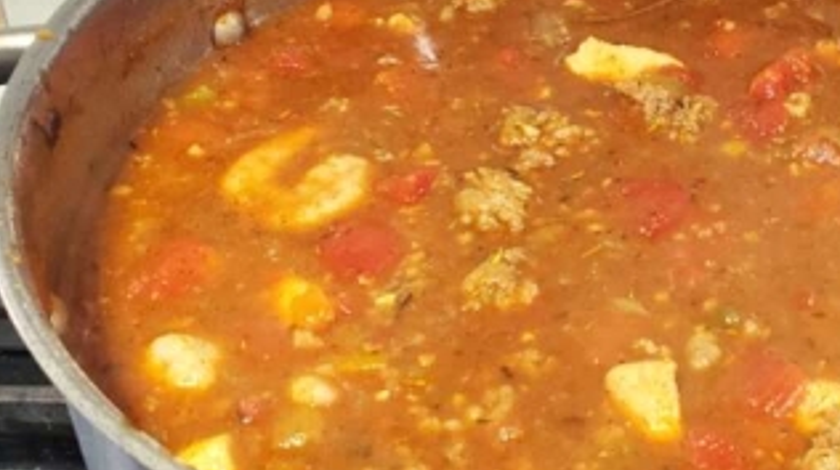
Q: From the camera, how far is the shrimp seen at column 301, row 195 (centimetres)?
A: The depth is 67.1 centimetres.
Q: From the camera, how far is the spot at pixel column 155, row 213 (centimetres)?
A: The depth is 67.2 centimetres.
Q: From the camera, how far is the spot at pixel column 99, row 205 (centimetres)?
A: The depth is 67.2 centimetres.
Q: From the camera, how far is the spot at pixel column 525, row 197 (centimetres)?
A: The depth is 66.6 centimetres.
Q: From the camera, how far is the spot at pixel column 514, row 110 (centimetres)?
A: The depth is 70.1 centimetres.
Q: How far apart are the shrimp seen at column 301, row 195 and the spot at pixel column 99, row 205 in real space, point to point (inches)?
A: About 2.2 inches.
